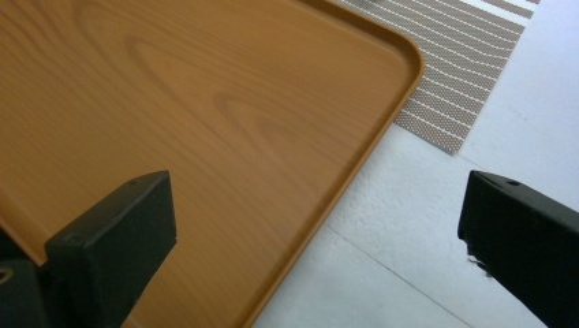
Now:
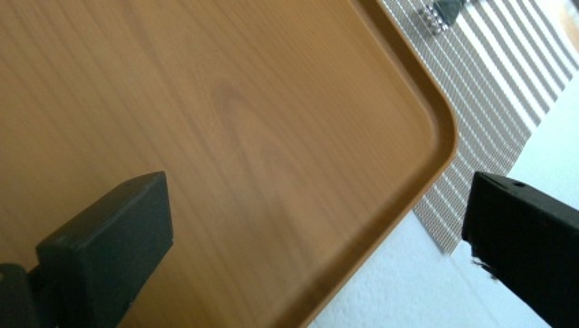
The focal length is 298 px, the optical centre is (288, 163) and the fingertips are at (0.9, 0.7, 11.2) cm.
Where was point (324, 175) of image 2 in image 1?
[310, 125]
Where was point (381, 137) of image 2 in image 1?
[353, 84]
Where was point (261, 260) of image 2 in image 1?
[276, 196]
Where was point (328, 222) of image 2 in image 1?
[323, 156]
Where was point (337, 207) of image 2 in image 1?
[329, 144]
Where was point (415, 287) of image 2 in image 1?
[430, 189]
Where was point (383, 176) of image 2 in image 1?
[364, 111]
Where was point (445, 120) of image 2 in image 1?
[408, 49]
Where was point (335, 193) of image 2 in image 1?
[323, 135]
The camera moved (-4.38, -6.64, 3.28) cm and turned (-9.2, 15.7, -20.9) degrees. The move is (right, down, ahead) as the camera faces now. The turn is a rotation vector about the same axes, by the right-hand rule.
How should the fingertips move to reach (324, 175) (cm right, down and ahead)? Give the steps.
Same point in image 1: (310, 125)
Lens distortion: small
Corrected for the turn = (310, 125) rotated by (9.2, -15.7, 20.9) degrees = (250, 71)
Disparity in y = 71 − 175 = -104 px
Pixels from centre = 71 − 163 = -92 px
Depth = (focal length × move down − pixels from centre × move ahead) ÷ disparity = (298 × (-6.64) − (-92) × 3.28) ÷ (-104) = (-1978.72 − (-301.76)) ÷ (-104) = -1676.96 ÷ (-104) = 16.1 cm
Right of the camera = (x − centre x) × depth ÷ focal length = (324 − 288) × 16.1 ÷ 298 = 1.9 cm
Down from the camera = (y − centre y) × depth ÷ focal length = (175 − 163) × 16.1 ÷ 298 = 0.6 cm
Offset = (right, down, depth) − fingertips = (1.9, 0.6, 16.1) − (0.9, 0.7, 11.2) = (1.0, -0.1, 4.9) cm
Between the fingers? no
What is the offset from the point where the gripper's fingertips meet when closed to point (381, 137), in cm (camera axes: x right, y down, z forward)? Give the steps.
Same point in image 1: (353, 84)
Lens distortion: small
Corrected for the turn = (353, 84) rotated by (9.2, -15.7, 20.9) degrees = (306, 49)
Disparity in y = 49 − 137 = -88 px
Pixels from centre = 49 − 163 = -114 px
Depth = (focal length × move down − pixels from centre × move ahead) ÷ disparity = (298 × (-6.64) − (-114) × 3.28) ÷ (-88) = (-1978.72 − (-373.92)) ÷ (-88) = -1604.8 ÷ (-88) = 18.2 cm
Right of the camera = (x − centre x) × depth ÷ focal length = (381 − 288) × 18.2 ÷ 298 = 5.7 cm
Down from the camera = (y − centre y) × depth ÷ focal length = (137 − 163) × 18.2 ÷ 298 = -1.6 cm
Offset = (right, down, depth) − fingertips = (5.7, -1.6, 18.2) − (0.9, 0.7, 11.2) = (4.8, -2.3, 7.0) cm
Between the fingers? no
